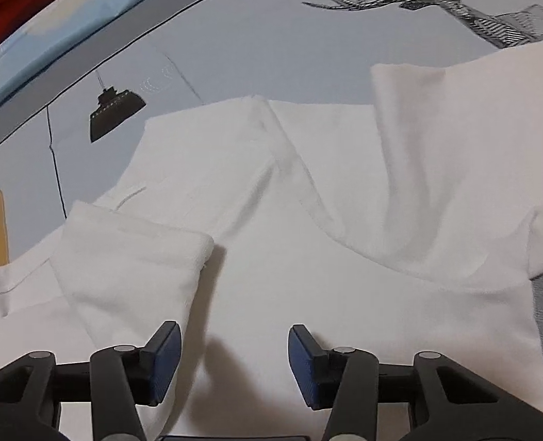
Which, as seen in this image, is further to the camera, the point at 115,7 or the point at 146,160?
the point at 115,7

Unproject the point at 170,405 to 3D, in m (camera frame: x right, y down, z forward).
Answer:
(-0.051, 0.096, 0.179)

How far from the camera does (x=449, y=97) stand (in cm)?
22.9

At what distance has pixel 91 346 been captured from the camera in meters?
0.21

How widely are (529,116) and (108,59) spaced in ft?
1.29

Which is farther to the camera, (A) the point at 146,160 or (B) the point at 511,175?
(A) the point at 146,160

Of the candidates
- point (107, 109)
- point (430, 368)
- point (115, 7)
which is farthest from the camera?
point (115, 7)

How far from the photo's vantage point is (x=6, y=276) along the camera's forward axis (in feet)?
0.84

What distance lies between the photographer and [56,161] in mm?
306

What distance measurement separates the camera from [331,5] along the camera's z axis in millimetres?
306

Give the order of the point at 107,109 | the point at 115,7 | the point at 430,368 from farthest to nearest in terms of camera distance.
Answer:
the point at 115,7 → the point at 107,109 → the point at 430,368

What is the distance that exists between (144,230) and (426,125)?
182mm

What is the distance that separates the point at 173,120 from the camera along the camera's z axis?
284mm

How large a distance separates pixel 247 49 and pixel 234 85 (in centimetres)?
4.5

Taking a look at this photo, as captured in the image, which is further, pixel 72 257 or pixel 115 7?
pixel 115 7

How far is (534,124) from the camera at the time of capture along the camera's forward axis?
8.00 inches

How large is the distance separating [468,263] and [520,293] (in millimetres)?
32

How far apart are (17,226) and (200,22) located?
0.26 metres

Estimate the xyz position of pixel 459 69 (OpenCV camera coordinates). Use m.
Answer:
(0.136, -0.108, 0.238)

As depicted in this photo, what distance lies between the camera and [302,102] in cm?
25.9

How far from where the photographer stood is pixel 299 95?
0.26 metres

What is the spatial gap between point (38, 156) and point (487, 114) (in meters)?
0.38

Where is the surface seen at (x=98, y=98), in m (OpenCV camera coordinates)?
(-0.163, -0.119, 0.331)
